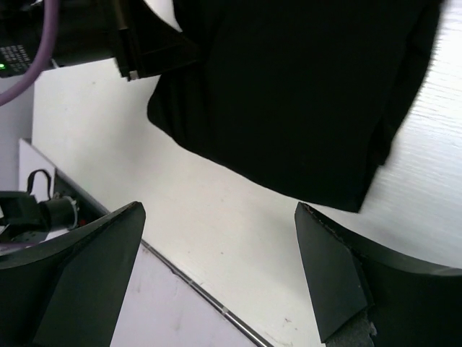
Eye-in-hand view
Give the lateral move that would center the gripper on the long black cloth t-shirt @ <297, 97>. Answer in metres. Right 0.070 metres.
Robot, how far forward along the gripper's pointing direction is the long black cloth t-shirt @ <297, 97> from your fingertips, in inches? 5.9 inches.
